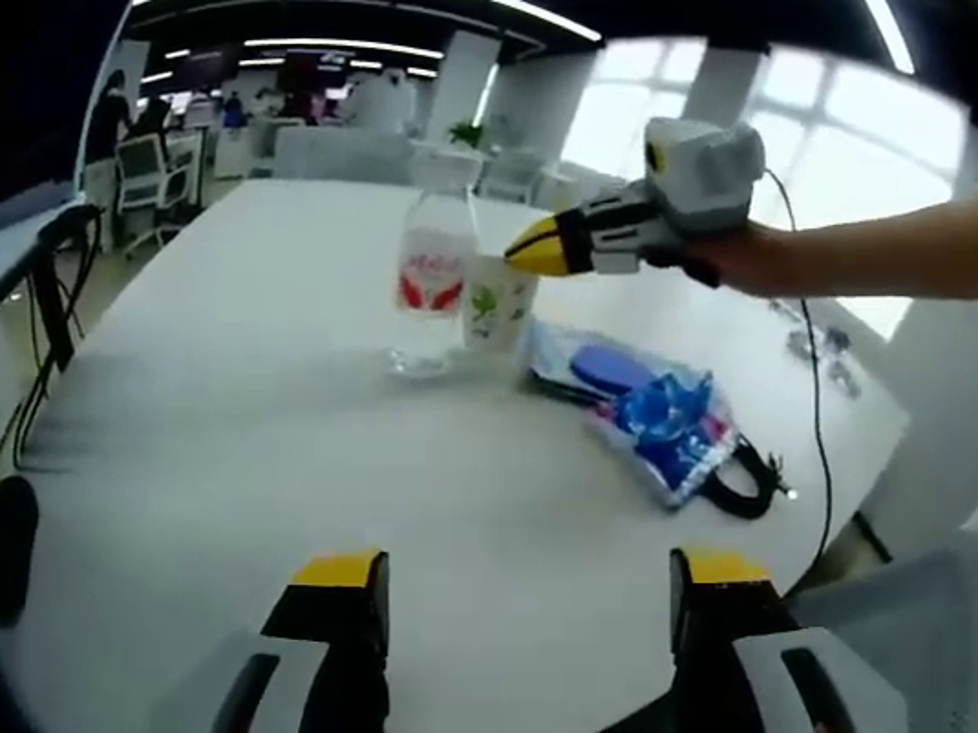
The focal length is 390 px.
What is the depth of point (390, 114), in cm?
205.5
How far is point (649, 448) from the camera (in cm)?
28.3
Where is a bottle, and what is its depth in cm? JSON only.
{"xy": [439, 236], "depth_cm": 24.3}
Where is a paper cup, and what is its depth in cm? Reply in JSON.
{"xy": [498, 291], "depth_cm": 30.1}
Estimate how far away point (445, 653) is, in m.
0.153
